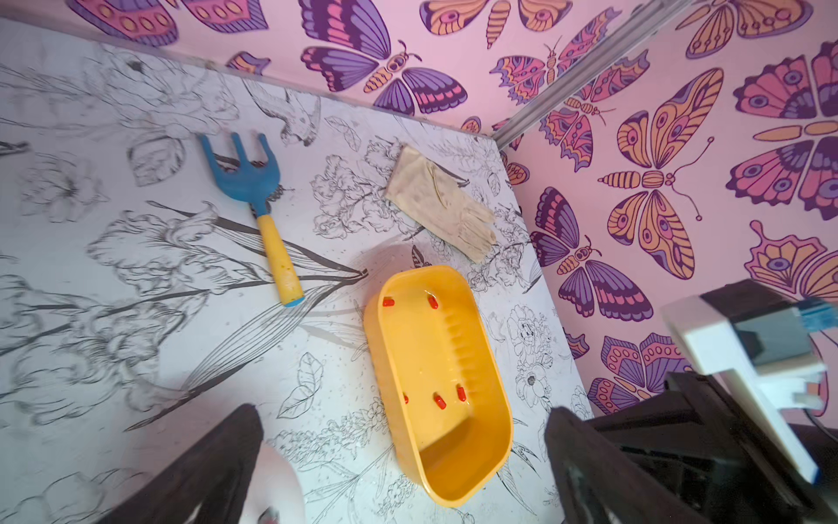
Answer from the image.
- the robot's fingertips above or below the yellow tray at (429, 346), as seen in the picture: below
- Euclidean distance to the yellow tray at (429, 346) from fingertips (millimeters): 350
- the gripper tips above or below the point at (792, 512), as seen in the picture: above
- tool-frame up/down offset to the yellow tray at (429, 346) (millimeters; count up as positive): -219
